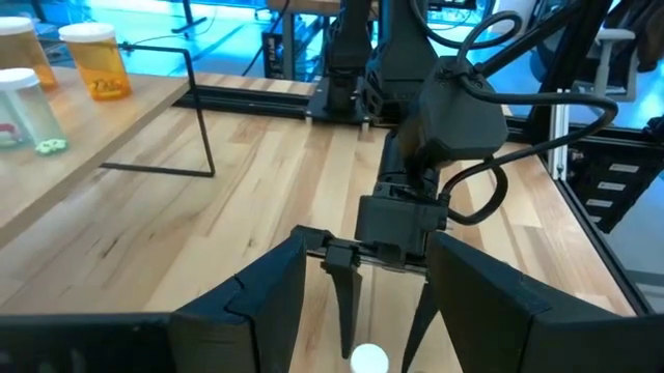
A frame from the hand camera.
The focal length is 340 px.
Which has the larger distance to the camera, the surface at [415, 217] or the surface at [347, 314]?
the surface at [347, 314]
How far off is the surface at [147, 173] from whoever took this picture?
49.8 cm
How much distance separates the camera from the surface at [421, 61]?
31.1 cm
please estimate depth for the surface at [529, 239]
42.9 cm
From the camera, how far is the surface at [134, 275]?
35.6 cm
